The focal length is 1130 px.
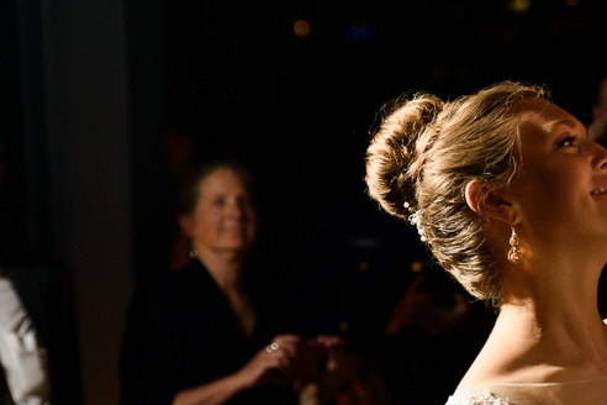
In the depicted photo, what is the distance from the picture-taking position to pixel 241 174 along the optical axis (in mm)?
3579

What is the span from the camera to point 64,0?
15.0 feet

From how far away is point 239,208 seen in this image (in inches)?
138

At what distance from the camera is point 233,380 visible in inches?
132

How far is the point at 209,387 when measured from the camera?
3.37 m

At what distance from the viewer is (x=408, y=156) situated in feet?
6.13

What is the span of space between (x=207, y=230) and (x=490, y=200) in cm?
193

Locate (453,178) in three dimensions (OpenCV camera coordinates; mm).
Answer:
(230, -37, 1720)

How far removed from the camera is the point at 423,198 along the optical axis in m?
1.79

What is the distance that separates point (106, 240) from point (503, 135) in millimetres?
3022

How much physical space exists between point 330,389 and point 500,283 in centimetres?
168

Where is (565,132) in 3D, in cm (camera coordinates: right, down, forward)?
(40, -11, 169)

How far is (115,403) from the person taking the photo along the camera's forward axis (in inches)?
177

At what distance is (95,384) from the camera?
4.49 meters

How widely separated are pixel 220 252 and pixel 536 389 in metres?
1.99

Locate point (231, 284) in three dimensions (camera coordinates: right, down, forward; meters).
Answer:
(-0.22, 0.25, 3.52)

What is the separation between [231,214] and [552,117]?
189 cm
